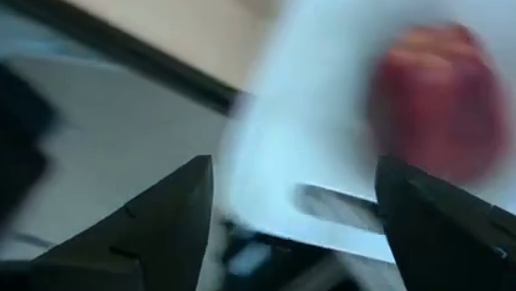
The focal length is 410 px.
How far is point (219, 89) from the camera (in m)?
0.23
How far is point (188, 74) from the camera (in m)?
0.22
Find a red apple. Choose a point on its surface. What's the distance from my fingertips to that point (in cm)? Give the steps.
Where the fingertips would meet: pixel (306, 178), depth: about 10.9 cm
Red apple: pixel (435, 103), depth: about 18.5 cm
Ahead = object depth - fingertip depth = 18.5 - 10.9 = 7.6 cm
Right of the fingertips: about 6.7 cm
Down from the fingertips: about -2.1 cm
Total distance = sqrt(ahead^2 + right^2 + down^2) = sqrt(7.6^2 + 6.7^2 + (-2.1)^2) = 10.3 cm
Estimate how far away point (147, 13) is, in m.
0.20
